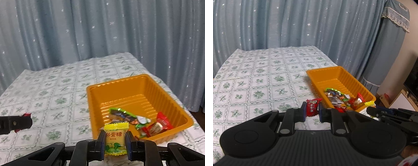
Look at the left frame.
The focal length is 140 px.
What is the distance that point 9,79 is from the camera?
0.956m

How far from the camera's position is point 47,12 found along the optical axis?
83.6 cm

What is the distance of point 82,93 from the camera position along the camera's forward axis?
0.543m

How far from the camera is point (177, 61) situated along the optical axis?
3.518 feet

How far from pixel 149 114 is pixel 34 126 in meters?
0.373

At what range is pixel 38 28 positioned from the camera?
83.8cm

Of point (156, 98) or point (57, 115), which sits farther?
point (57, 115)

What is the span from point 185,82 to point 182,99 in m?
0.199

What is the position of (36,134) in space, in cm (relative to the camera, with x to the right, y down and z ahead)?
(-20.9, 15.3, 38.3)

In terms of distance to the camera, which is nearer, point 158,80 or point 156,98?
point 156,98

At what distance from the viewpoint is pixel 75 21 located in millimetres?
827

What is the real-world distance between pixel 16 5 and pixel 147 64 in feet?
3.563

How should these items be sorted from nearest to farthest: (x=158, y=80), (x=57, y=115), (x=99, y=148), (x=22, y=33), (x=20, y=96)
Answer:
(x=99, y=148)
(x=57, y=115)
(x=158, y=80)
(x=20, y=96)
(x=22, y=33)

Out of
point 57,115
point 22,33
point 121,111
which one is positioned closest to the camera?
point 121,111

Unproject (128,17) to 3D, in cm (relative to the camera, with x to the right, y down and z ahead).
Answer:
(16.9, -45.2, 87.5)

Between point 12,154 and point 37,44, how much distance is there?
30.22 inches

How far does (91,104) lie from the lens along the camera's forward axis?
0.367 m

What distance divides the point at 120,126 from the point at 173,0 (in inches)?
40.70

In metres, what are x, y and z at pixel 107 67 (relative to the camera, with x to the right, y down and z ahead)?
(0.026, -0.082, 0.732)

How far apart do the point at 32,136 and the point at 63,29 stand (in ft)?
2.202

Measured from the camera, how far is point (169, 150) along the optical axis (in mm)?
75

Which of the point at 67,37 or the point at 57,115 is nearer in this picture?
the point at 57,115

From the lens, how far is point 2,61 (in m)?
0.883
